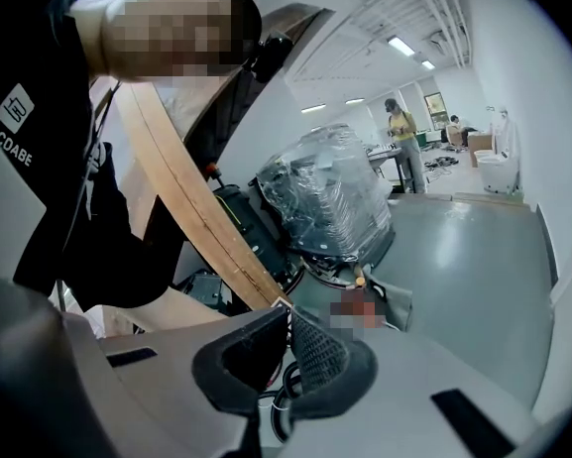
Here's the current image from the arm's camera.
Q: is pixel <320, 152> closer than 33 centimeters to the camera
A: no
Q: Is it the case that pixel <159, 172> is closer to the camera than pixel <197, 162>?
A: yes
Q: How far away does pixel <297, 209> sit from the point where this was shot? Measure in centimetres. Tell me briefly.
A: That's 93.0 centimeters.
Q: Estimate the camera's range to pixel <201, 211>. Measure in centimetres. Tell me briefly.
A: Roughly 47.2 centimeters.
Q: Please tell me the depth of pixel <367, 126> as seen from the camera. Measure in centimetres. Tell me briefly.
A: Its depth is about 420.2 centimeters.
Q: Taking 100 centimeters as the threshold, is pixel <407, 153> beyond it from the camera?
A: yes
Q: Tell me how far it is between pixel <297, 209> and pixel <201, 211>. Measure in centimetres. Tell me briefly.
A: Roughly 58.6 centimeters.
